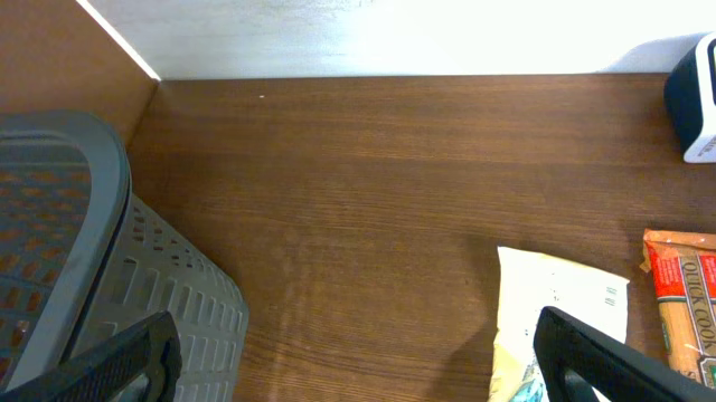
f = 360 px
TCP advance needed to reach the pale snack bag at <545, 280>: 21.0 centimetres
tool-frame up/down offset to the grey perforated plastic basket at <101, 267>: 3.0 centimetres down
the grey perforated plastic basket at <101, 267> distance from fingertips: 14.1 centimetres
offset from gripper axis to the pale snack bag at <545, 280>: 18.0 centimetres right and 15.1 centimetres down
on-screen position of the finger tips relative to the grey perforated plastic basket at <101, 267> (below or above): below
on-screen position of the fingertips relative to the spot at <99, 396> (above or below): above
